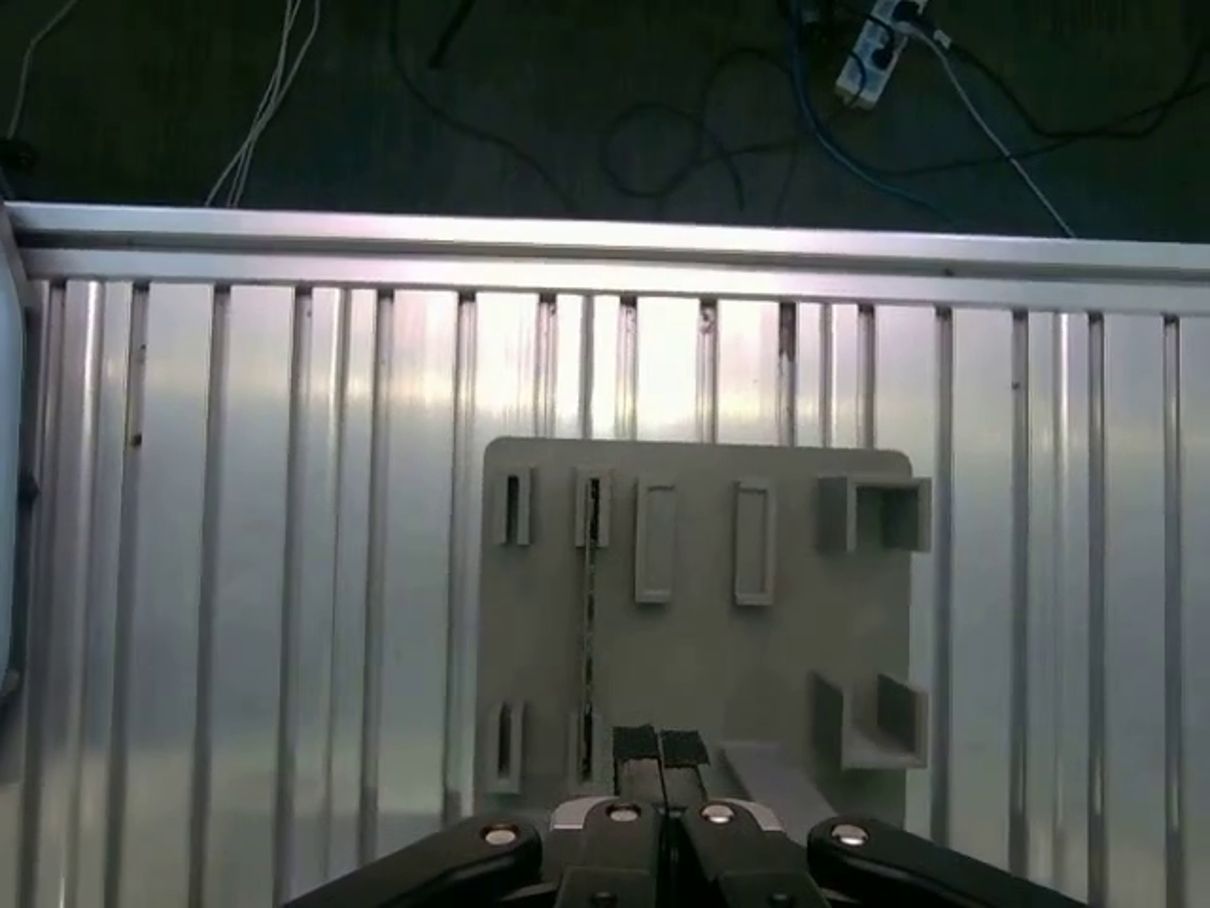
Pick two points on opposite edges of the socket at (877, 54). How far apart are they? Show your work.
Real size ≈ 7.4 cm
Opposite edges: (857, 43), (897, 64)
Size in the image = √((897 − 857)² + (64 − 43)²) = 45 px
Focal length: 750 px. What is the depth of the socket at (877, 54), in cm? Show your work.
Depth = focal length × real size / size in the image = 750 × 7.4 / 45 = 123.3 cm
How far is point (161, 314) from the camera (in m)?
0.363
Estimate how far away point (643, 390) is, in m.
0.369
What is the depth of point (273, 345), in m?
0.364
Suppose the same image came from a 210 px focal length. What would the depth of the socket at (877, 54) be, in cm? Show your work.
Depth = focal length × real size / size in the image = 210 × 7.4 / 45 = 34.5 cm
